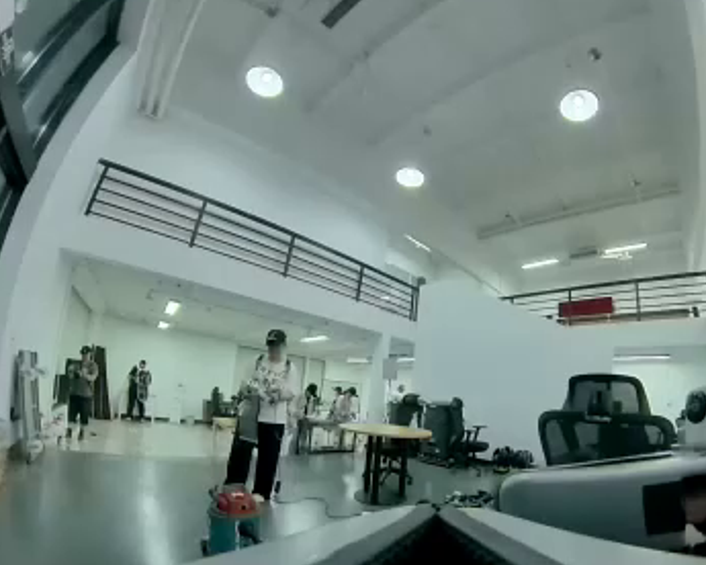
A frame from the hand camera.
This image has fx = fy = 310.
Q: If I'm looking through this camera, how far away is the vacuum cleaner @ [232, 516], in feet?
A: Around 4.7 feet.
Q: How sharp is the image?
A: Somewhat soft and blurry
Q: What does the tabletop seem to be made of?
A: Light-coloured wood
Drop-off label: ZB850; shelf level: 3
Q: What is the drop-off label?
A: The drop-off label is ZB850.
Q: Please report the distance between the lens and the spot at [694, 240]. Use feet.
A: Maybe 16.5 feet.
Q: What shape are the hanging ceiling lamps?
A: Round
